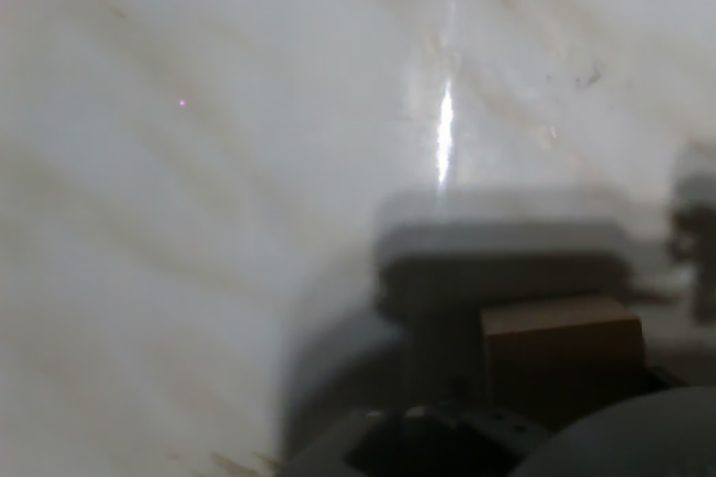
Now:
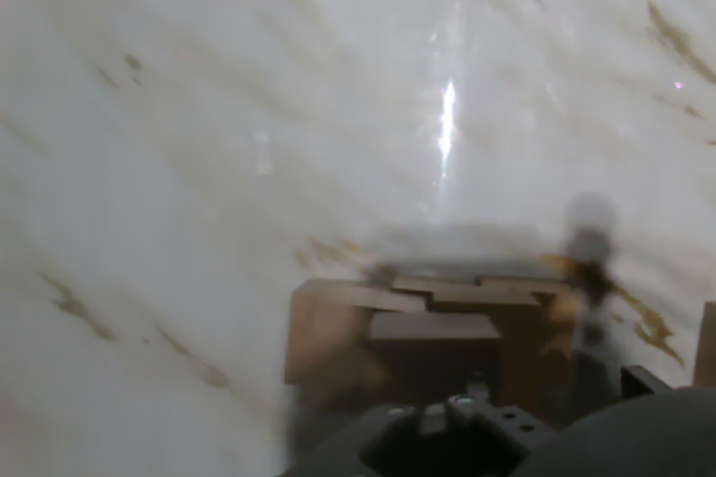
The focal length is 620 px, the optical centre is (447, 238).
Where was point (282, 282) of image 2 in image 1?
out of view
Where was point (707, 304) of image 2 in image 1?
out of view
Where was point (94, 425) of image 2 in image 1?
out of view
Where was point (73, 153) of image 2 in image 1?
out of view
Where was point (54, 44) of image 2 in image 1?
out of view
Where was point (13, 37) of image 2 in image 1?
out of view
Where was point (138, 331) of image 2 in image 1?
out of view
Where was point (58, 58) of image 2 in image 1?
out of view
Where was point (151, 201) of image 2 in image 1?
out of view
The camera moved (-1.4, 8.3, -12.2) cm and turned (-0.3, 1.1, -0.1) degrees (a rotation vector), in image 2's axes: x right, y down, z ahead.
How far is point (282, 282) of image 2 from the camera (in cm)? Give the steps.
Same point in image 1: out of view, so can't triangulate
Depth ~ 36.5 cm
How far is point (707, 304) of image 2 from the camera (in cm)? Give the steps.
Same point in image 1: out of view, so can't triangulate
Depth ~ 37.6 cm
